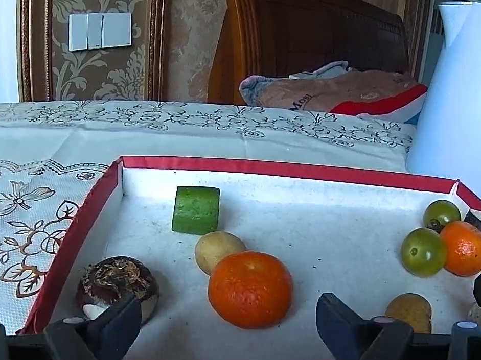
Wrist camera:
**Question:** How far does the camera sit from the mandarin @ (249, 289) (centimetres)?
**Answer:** Somewhere near 18.3 centimeters.

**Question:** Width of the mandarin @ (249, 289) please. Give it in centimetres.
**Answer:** That'd be about 4.3 centimeters.

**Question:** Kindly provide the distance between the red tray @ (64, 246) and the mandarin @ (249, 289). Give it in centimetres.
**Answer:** Roughly 9.9 centimeters.

